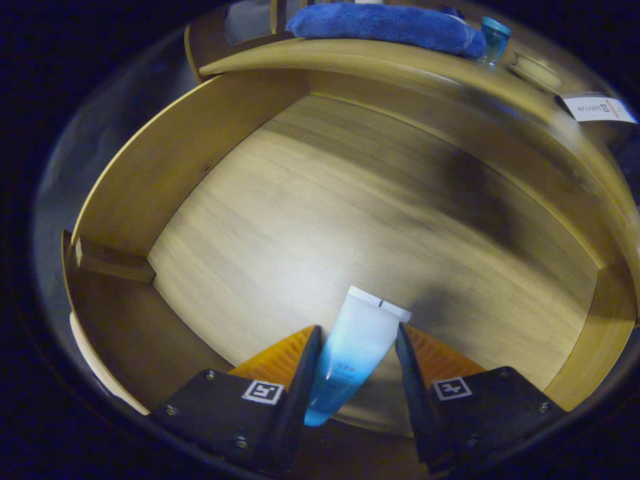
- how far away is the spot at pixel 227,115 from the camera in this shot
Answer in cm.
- Approximately 16.1 cm.
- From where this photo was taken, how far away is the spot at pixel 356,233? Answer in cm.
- Maybe 15.7 cm.
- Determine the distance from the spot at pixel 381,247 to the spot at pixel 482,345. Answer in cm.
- Estimated: 12.7 cm.
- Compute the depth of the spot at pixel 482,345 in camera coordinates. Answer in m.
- Roughly 0.118 m from the viewpoint.
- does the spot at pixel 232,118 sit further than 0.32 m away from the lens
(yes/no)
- No.
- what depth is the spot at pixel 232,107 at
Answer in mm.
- The spot at pixel 232,107 sits about 157 mm away.
